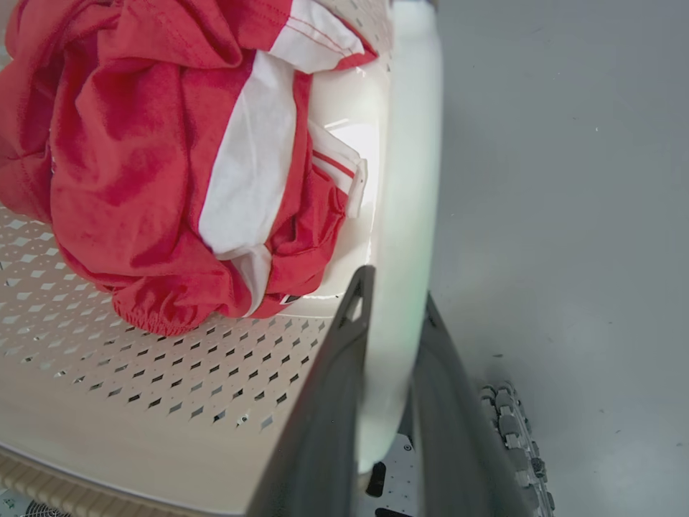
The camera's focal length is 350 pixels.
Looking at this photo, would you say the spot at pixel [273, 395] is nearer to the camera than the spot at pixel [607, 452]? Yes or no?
Yes
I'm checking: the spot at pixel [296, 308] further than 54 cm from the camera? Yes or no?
No
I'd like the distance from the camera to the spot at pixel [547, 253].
44.4 cm
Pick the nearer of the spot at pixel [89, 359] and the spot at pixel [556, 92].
The spot at pixel [89, 359]
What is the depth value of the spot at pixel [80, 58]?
21.8 cm
